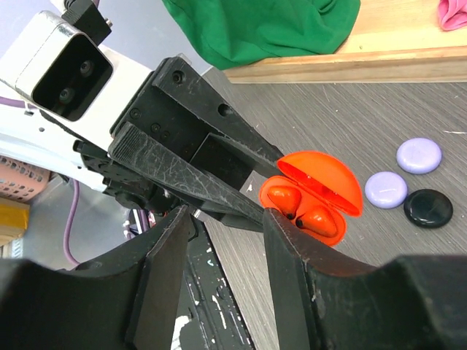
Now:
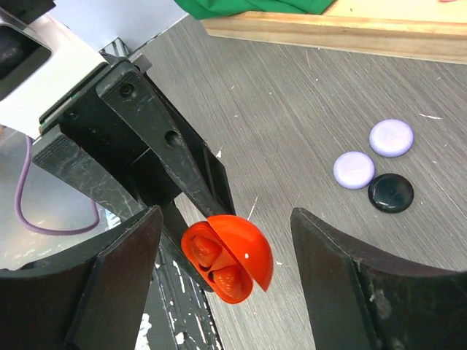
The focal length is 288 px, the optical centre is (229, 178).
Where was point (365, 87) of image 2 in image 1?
[384, 112]
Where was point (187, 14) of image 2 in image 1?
[211, 67]
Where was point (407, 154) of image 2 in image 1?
[438, 169]
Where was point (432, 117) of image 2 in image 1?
[456, 132]
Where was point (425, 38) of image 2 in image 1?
[435, 62]
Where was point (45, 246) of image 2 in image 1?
hidden
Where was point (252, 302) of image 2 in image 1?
hidden
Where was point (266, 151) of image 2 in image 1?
hidden
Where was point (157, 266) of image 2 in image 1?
[197, 303]
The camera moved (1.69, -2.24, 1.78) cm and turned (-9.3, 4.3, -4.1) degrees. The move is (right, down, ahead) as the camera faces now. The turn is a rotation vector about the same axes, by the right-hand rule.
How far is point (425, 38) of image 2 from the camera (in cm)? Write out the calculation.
In image 1: (435, 62)
Lens distortion: small
Corrected for the turn = (435, 62) rotated by (9.3, -4.3, 4.1) degrees = (427, 27)
Disparity in y = 27 − 38 = -11 px
Pixels from centre = 27 − 178 = -151 px
Depth = (focal length × move down − pixels from centre × move ahead) / disparity = (288 × (-2.24) − (-151) × 1.78) / (-11) = (-645.12 − (-268.78)) / (-11) = -376.34 / (-11) = 34.2 cm
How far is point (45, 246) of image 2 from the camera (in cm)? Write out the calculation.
In image 1: hidden, so can't triangulate
Estimated depth ≈ 53.8 cm
